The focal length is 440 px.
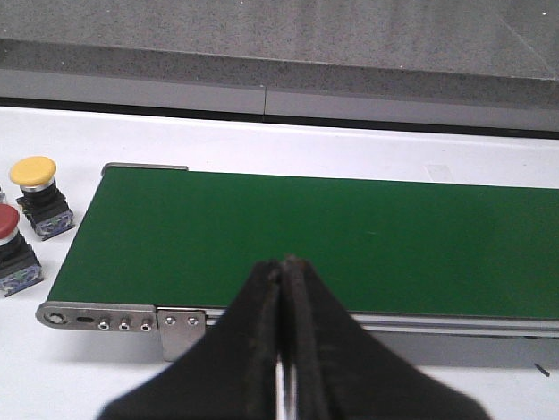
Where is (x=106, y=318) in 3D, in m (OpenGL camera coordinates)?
(-0.119, -0.074, -0.308)

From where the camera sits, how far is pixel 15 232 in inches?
13.96

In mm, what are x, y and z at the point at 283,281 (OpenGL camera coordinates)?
(1, -17, -106)

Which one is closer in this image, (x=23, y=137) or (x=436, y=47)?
(x=23, y=137)

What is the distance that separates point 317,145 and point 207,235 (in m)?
0.266

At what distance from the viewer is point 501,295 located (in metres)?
0.340

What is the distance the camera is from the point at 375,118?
24.17 inches

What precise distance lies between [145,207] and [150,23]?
0.332 m

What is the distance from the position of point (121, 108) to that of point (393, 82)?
0.368 metres

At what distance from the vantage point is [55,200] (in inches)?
16.36

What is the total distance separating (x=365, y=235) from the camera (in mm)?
374

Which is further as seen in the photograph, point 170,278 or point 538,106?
point 538,106

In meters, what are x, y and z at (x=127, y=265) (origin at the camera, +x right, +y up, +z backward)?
(-0.114, -0.041, -0.333)

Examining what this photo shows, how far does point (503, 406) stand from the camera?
351 millimetres

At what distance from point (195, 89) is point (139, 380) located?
0.372 metres

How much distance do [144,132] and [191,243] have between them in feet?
0.896

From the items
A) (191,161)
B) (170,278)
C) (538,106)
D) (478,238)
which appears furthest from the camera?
(538,106)

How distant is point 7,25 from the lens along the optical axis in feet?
1.798

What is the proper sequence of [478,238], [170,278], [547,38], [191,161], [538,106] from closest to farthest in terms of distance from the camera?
[170,278], [478,238], [191,161], [538,106], [547,38]

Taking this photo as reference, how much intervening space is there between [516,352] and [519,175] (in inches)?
10.40

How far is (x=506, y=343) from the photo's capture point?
0.391 metres

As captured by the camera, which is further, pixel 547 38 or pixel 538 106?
pixel 547 38

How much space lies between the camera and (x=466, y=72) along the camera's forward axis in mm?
555
